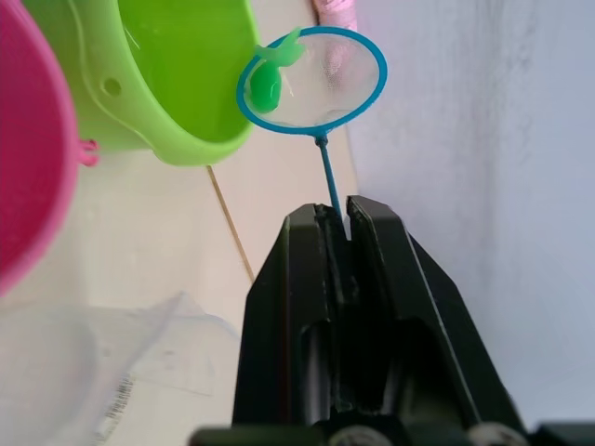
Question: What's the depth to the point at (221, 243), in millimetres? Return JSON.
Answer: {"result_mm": 335}

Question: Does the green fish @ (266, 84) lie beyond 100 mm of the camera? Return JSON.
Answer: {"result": true}

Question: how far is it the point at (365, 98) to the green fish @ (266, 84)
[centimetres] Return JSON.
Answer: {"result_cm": 5.4}

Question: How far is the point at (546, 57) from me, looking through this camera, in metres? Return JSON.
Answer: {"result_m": 0.505}

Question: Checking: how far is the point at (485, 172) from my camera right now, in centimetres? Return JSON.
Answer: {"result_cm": 63.3}

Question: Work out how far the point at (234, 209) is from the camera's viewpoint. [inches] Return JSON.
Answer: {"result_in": 14.0}

